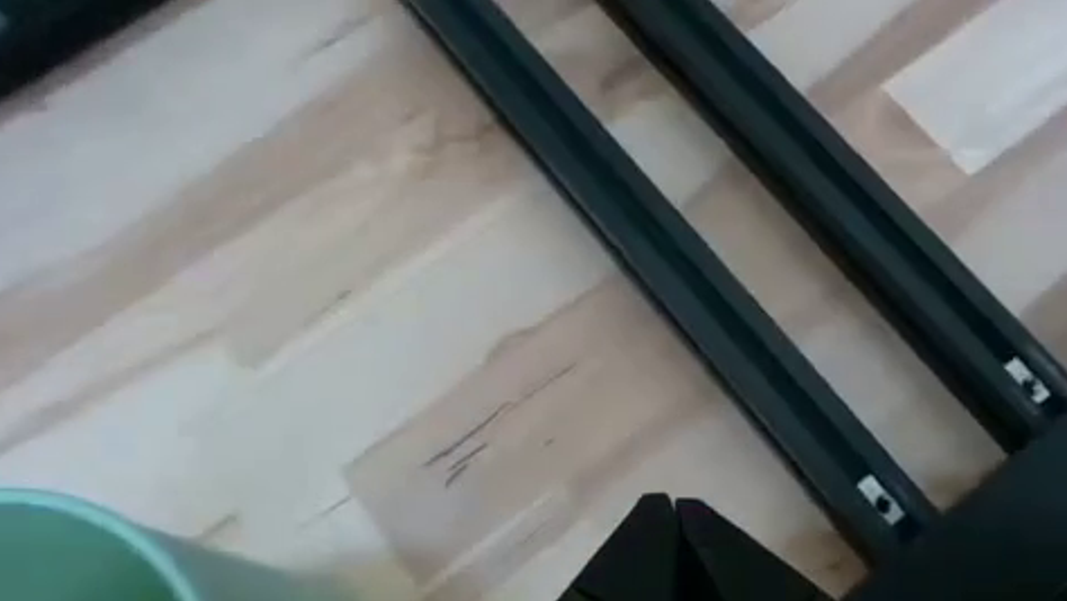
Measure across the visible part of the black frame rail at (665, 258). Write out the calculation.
True size ~ 2.2 cm
Edges: (638, 281), (695, 234)
Size in the image = sqrt((695 - 638)**2 + (281 - 234)**2) = 74 px
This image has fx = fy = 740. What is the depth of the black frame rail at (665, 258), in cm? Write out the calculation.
Depth = focal length * true size / size in the image = 740 * 2.2 / 74 = 22.0 cm
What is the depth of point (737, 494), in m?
0.22
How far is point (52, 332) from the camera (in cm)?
24.2
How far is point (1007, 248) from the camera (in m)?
0.24
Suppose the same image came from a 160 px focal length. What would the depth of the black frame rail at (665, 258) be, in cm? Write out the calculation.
Depth = focal length * true size / size in the image = 160 * 2.2 / 74 = 4.8 cm
